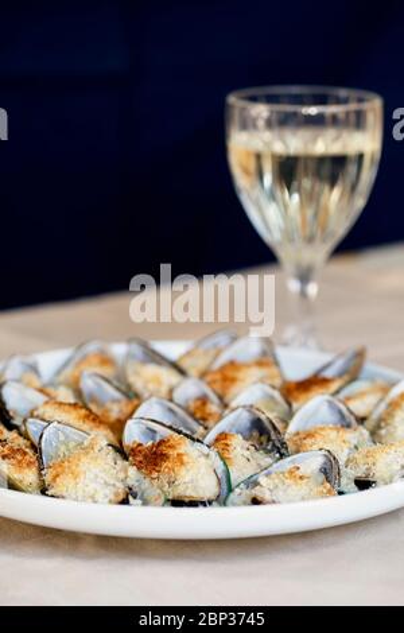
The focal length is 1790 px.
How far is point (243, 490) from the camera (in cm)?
56.6
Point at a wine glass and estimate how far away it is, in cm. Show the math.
Position in the image: (302, 175)
Opposite edges: (302, 345), (305, 86)
Apparent size = sqrt((305 - 302)^2 + (345 - 86)^2) = 259 px
Real size: about 11.1 cm
Depth = focal length * real size / apparent size = 1790 * 11.1 / 259 = 76.7 cm
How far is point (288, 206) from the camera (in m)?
0.770
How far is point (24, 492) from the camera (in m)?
0.570
